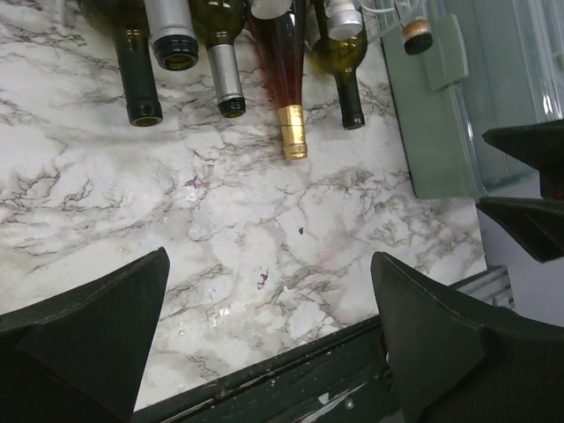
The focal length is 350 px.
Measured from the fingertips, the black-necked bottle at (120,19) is 26.9 cm away.
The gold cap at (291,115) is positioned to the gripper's right.
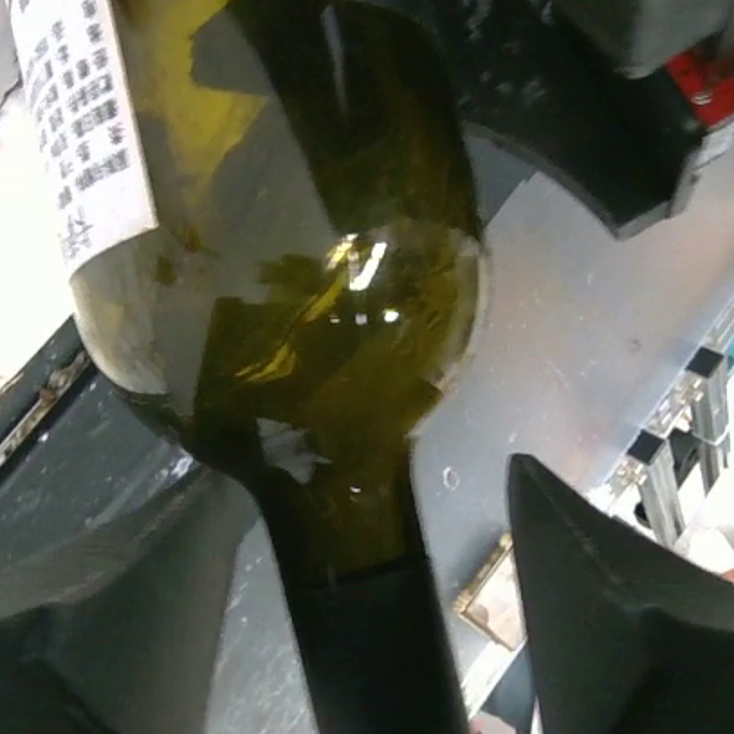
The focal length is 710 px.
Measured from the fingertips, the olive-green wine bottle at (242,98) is 7.8 cm away.
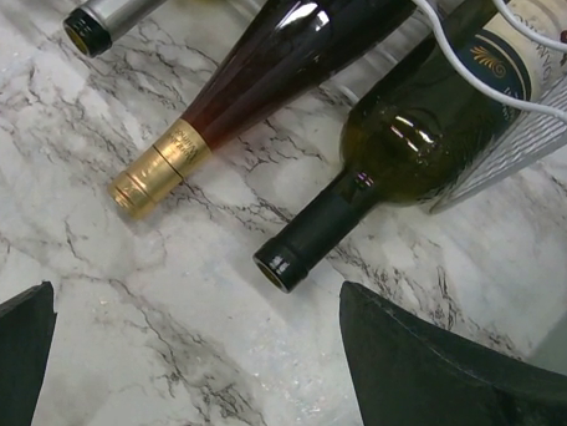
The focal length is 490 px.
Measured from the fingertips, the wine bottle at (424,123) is 18.5 cm away.
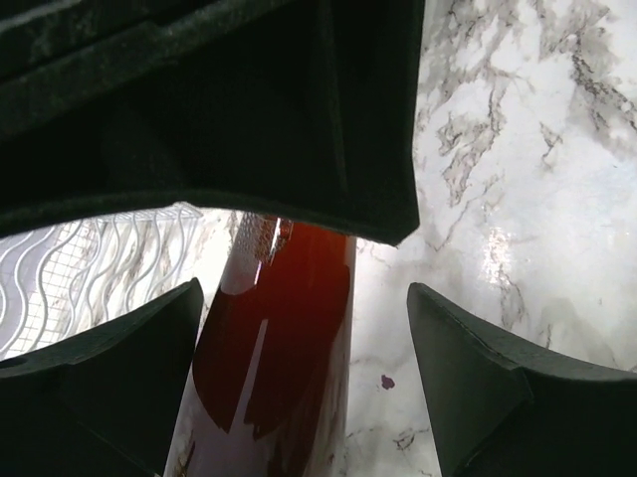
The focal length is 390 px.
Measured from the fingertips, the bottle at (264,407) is 4.7 cm away.
